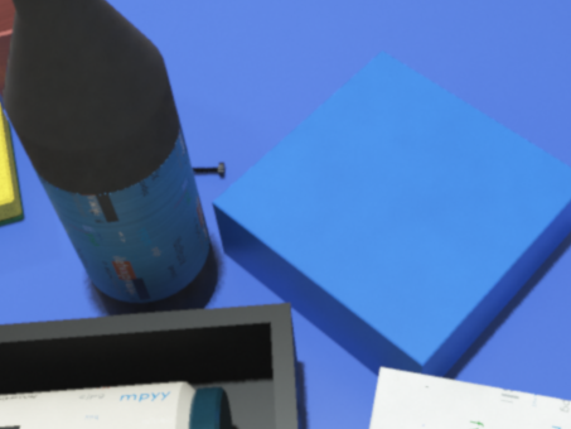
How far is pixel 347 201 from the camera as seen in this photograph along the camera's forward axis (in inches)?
20.85

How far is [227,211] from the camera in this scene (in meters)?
0.531

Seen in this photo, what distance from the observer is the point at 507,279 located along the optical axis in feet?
1.676

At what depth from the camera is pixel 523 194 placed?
524mm

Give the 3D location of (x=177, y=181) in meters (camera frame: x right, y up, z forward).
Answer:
(-0.055, 0.017, 0.461)

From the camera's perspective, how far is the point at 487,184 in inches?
20.85

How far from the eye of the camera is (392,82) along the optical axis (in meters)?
0.576

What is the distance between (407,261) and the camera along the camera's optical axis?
0.505m

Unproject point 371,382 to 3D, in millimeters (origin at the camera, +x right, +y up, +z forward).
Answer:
(50, -98, 531)

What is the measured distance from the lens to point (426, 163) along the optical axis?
0.541 m

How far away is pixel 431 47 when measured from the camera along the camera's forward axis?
0.670 metres
